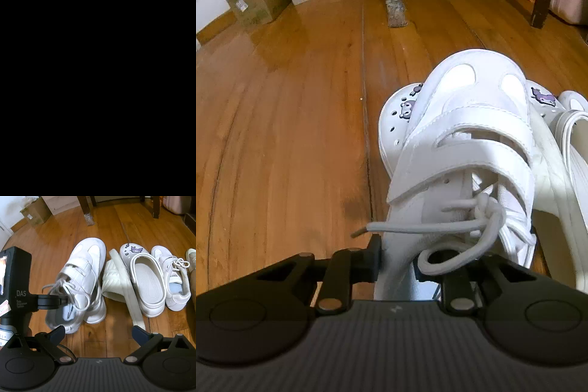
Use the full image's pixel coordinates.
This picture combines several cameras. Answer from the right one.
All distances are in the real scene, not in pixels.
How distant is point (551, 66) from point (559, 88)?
75mm

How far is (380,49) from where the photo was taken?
1.362 feet

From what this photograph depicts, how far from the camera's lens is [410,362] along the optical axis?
4.0 cm

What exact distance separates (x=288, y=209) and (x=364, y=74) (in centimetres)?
28.6

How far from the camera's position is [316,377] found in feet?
0.11

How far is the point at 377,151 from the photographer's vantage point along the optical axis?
1.066ft

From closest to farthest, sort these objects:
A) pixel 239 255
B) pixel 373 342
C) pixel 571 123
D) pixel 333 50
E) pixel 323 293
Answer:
pixel 373 342
pixel 323 293
pixel 571 123
pixel 239 255
pixel 333 50

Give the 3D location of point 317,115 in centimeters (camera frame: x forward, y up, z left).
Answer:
(37.1, 14.5, 13.3)

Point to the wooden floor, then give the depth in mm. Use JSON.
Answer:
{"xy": [272, 150], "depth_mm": 363}

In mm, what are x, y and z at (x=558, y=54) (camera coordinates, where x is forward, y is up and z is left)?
(364, 361, -423)

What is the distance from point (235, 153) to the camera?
381mm

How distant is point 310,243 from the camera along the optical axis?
29.5 cm

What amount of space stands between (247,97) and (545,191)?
622 mm

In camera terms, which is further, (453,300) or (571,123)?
(571,123)

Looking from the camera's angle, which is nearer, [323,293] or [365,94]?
[323,293]

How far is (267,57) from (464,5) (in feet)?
1.99

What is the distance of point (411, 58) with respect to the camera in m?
0.39

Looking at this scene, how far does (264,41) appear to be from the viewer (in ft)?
1.80
